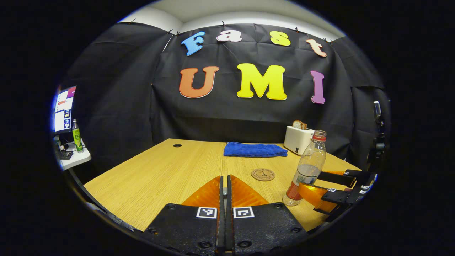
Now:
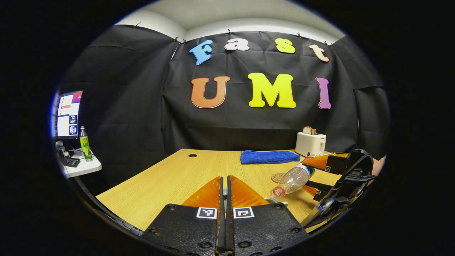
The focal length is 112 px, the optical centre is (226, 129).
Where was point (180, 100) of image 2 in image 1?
[168, 90]
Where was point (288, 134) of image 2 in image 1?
[277, 128]
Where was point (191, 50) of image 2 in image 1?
[183, 42]
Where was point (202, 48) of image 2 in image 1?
[194, 40]
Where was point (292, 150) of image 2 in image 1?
[280, 145]
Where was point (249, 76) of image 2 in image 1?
[238, 66]
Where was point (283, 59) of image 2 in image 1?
[276, 51]
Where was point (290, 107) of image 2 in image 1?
[281, 99]
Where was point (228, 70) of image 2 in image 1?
[218, 61]
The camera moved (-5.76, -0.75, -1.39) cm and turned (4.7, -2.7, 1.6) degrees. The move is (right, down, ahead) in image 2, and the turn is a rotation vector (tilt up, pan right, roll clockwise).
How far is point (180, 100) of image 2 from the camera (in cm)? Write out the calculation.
Match in image 1: (168, 90)
Lens distortion: too large to triangulate
Depth ≈ 80.2 cm
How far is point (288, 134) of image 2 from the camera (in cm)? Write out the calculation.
Match in image 1: (277, 128)
Lens distortion: too large to triangulate
Depth ≈ 69.0 cm
